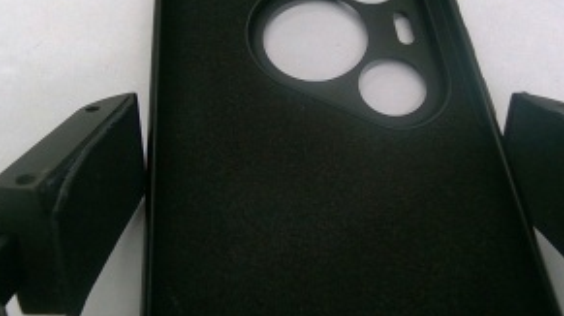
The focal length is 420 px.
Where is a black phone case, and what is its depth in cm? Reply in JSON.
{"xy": [342, 229], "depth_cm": 8.4}
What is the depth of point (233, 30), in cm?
10.6
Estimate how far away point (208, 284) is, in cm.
8.1
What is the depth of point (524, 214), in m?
0.082
